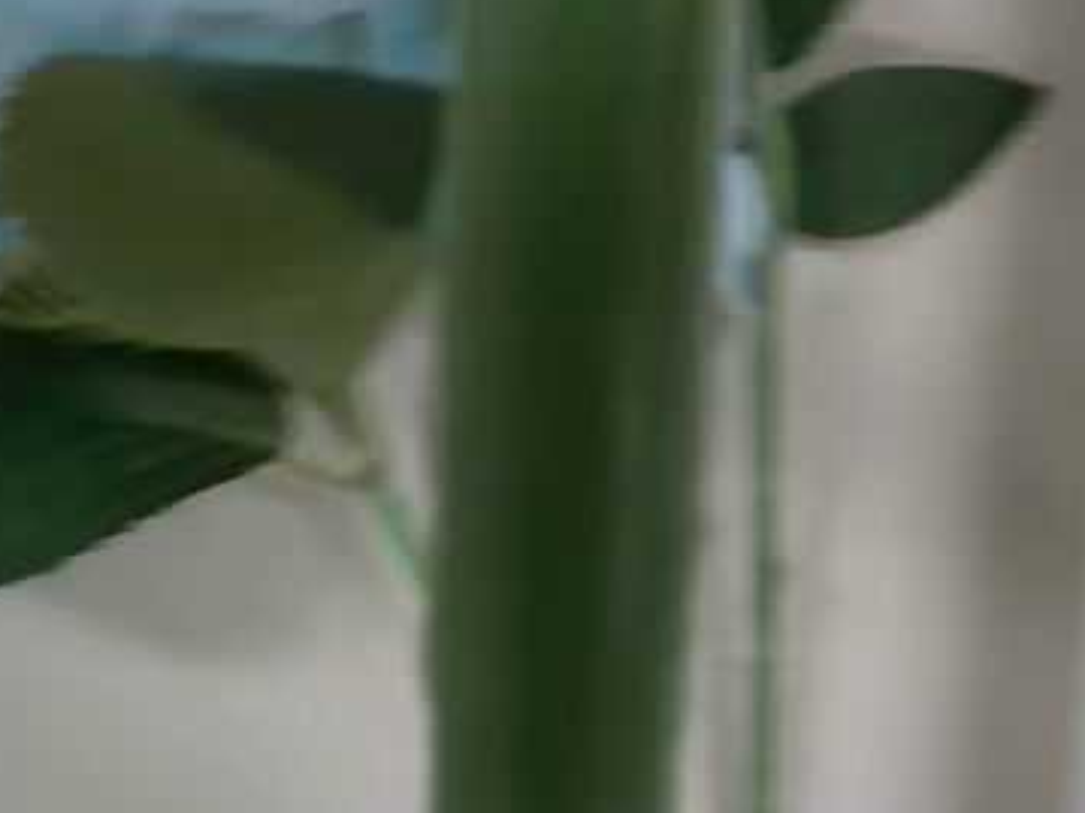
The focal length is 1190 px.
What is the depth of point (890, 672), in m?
0.242
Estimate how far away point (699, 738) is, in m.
0.246
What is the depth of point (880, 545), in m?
0.240
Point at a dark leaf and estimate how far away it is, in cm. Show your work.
Position in the image: (880, 149)
Endpoints: (796, 158), (1004, 141)
Apparent span = sqrt((1004 - 796)^2 + (158 - 141)^2) = 209 px
Real span ≈ 4.0 cm
Distance from the camera = focal length * real span / apparent span = 1190 * 4.0 / 209 = 22.8 cm
